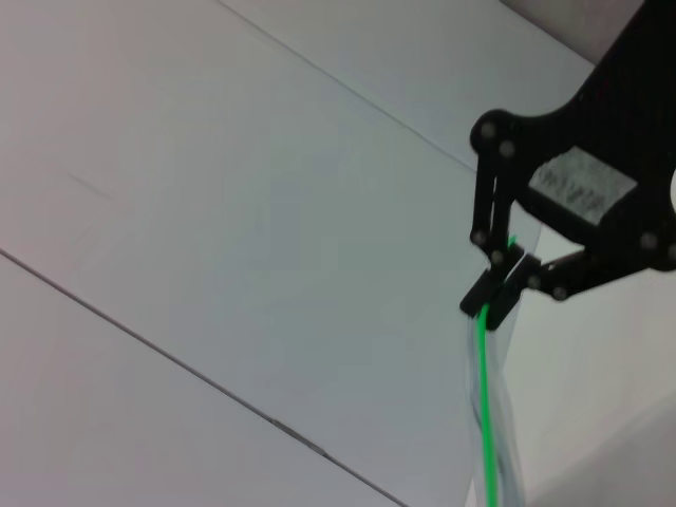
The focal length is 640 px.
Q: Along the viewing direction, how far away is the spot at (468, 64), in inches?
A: Estimated at 29.3 in.
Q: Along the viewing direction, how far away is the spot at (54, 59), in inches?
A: Estimated at 22.3 in.
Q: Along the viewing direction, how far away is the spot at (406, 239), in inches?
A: Estimated at 23.5 in.
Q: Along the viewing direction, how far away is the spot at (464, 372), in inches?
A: Estimated at 21.5 in.
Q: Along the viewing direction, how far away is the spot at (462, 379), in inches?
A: Estimated at 21.3 in.
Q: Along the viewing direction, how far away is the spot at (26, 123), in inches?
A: Estimated at 20.7 in.
